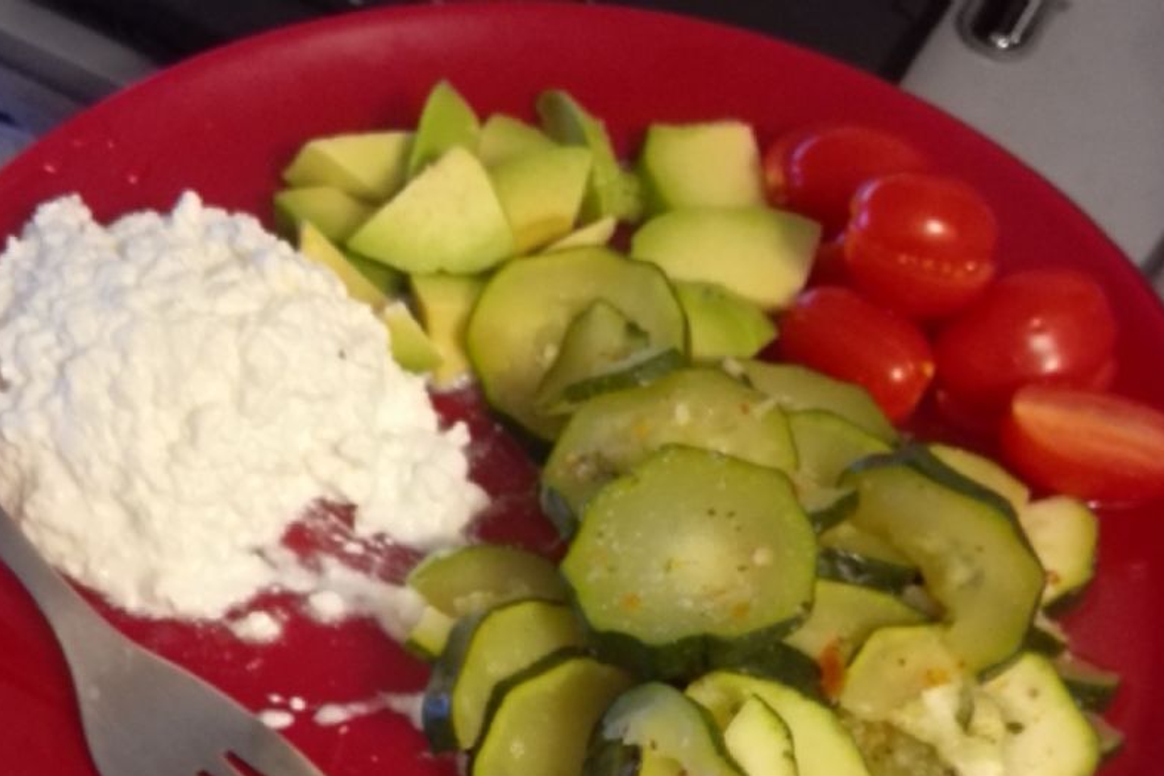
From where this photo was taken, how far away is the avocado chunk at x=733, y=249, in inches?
19.2 inches.
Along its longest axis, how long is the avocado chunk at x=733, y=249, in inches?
Around 1.4 inches long.
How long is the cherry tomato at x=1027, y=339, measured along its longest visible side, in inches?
It's 1.4 inches long.
